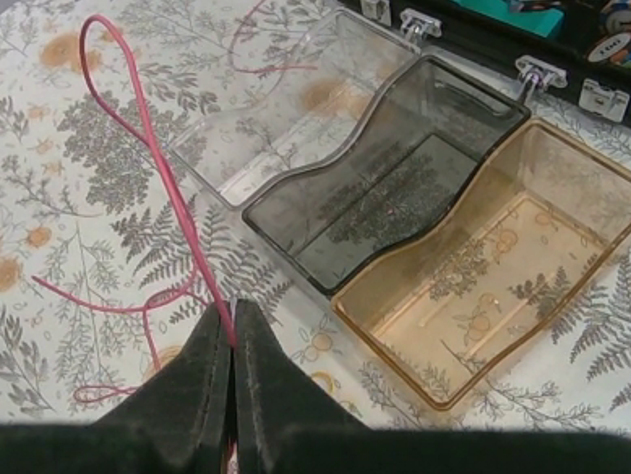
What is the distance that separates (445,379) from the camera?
0.375 metres

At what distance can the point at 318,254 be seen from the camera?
429 millimetres

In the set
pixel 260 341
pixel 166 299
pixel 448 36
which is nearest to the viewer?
pixel 260 341

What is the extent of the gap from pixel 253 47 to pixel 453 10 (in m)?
0.169

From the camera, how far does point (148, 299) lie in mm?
438

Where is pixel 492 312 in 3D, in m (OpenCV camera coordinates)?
(0.103, 0.044, 0.389)

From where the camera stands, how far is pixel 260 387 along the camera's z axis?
0.092m

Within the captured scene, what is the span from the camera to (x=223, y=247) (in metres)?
0.448

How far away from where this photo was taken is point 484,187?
0.385 m

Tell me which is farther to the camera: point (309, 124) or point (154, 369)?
point (309, 124)

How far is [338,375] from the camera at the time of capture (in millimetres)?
387

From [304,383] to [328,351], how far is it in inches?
11.99

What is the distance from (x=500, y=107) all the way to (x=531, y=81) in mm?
54

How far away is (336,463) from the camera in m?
0.033

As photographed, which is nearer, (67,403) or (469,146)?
(67,403)

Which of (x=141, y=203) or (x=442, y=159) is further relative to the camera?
(x=141, y=203)

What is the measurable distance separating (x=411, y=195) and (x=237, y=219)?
0.122m

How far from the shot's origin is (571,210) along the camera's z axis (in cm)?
40.6

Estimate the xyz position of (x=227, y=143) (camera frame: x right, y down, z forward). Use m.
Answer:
(-0.069, -0.073, 0.493)

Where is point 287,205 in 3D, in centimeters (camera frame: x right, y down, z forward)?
(-1.8, -2.0, 41.0)

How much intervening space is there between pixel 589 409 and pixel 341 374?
0.438 ft

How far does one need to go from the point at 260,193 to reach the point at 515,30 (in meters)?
0.206

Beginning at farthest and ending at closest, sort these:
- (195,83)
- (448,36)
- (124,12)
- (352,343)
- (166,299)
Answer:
(124,12)
(195,83)
(448,36)
(166,299)
(352,343)
